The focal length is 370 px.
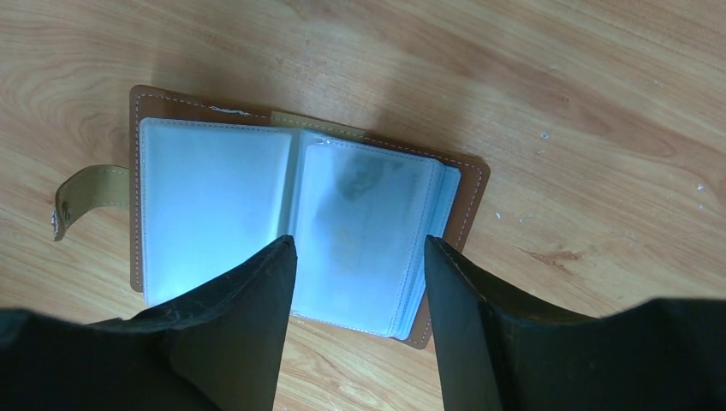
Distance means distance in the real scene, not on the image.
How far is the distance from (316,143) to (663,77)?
0.141 m

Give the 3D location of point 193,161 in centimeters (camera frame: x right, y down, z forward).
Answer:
(-7.2, -1.8, 15.8)

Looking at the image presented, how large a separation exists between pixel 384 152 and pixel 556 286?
108 mm

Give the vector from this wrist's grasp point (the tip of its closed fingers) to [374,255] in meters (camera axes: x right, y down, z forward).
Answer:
(0.013, 0.006, 0.022)

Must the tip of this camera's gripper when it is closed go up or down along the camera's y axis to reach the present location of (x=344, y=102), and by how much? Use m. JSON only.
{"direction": "up", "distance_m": 0.063}

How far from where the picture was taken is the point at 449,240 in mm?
176

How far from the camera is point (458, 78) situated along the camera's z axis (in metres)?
0.153

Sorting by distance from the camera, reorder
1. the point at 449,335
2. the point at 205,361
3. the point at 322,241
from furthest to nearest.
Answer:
the point at 322,241 → the point at 449,335 → the point at 205,361

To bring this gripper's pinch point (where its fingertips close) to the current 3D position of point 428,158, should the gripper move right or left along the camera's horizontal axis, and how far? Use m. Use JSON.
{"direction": "right", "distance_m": 0.035}

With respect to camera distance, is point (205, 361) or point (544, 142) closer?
point (205, 361)

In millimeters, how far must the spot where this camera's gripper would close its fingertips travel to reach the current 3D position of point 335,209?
23

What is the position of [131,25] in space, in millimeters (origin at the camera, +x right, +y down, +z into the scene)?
(-103, -81, 164)

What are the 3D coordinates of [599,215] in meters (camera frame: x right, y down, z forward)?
(0.109, 0.005, 0.164)

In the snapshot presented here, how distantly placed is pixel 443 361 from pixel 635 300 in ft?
0.407

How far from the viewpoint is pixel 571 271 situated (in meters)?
0.175

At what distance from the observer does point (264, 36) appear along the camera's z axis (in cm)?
15.8

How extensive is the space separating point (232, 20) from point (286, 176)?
7.1 cm

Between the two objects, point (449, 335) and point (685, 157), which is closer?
point (449, 335)

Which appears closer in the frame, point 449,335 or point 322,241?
point 449,335

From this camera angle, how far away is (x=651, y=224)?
16.3 cm

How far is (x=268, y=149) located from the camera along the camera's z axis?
16.1 centimetres

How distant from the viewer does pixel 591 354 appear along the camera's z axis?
4.5 centimetres

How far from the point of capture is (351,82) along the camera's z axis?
160mm

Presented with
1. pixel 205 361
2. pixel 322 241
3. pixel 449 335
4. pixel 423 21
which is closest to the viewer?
pixel 205 361

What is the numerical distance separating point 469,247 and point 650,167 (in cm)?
8.3

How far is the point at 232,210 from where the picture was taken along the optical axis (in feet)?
0.550

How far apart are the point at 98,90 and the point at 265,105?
85 mm
